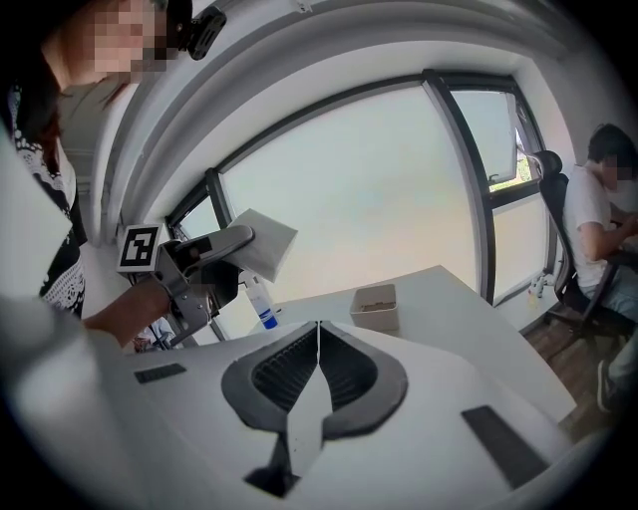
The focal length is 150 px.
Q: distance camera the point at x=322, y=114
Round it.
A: roughly 0.74 meters
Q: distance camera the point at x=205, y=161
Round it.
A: roughly 0.80 meters
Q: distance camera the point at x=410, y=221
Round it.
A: roughly 0.80 meters
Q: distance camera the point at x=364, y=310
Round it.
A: roughly 0.44 meters
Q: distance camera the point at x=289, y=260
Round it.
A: roughly 1.04 meters
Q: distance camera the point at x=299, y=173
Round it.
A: roughly 0.87 meters
